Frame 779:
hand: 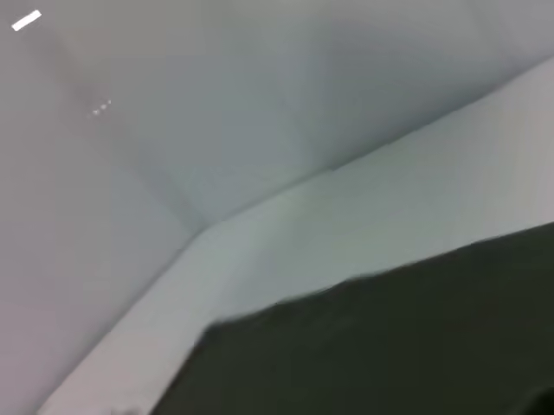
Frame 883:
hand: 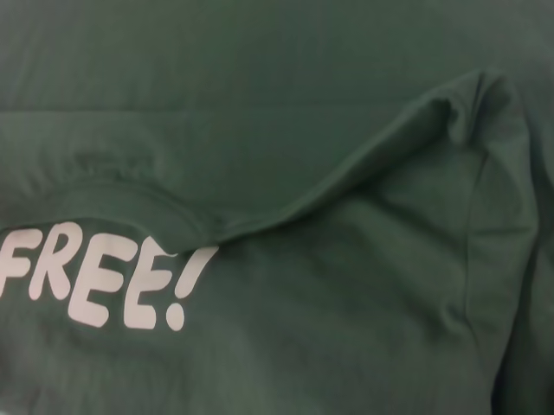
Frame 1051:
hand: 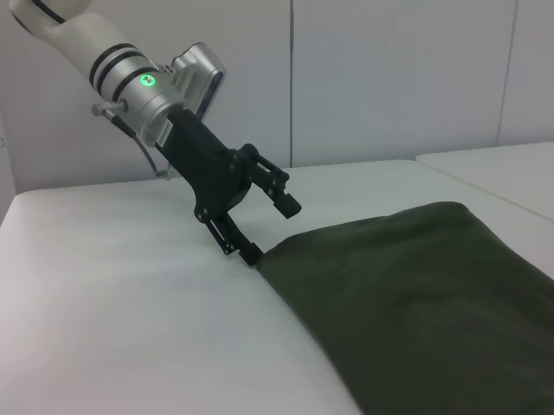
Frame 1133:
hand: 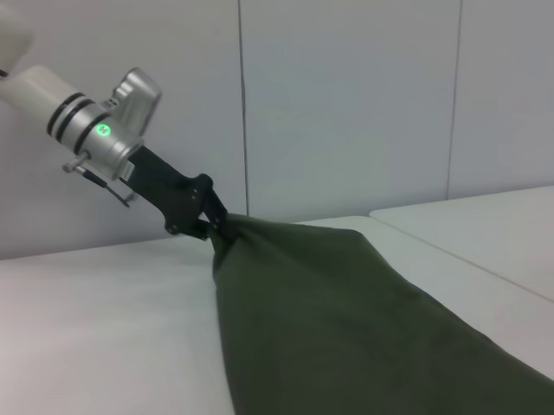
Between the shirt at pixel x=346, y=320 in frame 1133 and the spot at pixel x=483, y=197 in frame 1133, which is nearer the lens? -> the shirt at pixel x=346, y=320 in frame 1133
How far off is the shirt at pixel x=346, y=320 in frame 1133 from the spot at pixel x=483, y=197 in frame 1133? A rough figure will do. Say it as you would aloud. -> sixty-one centimetres
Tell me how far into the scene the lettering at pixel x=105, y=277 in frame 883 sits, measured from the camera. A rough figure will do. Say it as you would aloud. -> thirty centimetres
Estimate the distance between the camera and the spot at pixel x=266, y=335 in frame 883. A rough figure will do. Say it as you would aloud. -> twenty-four centimetres
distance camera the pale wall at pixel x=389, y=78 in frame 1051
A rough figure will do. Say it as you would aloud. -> eighty-five centimetres
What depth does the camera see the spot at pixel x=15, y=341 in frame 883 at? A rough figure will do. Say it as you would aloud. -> thirty-one centimetres
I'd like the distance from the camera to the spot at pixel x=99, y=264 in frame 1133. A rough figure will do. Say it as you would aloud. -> sixty-eight centimetres
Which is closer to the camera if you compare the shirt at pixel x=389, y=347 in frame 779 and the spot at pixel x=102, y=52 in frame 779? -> the shirt at pixel x=389, y=347 in frame 779
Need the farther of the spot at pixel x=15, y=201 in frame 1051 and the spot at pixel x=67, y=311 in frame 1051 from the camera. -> the spot at pixel x=15, y=201 in frame 1051
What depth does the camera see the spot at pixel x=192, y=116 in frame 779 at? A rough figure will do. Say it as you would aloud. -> one hundred twelve centimetres
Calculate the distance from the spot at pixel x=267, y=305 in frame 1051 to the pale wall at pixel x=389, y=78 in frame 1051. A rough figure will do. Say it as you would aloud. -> fifty-five centimetres
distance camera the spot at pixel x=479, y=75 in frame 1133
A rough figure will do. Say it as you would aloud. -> ninety-four centimetres
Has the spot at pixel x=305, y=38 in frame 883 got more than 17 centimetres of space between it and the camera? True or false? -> true
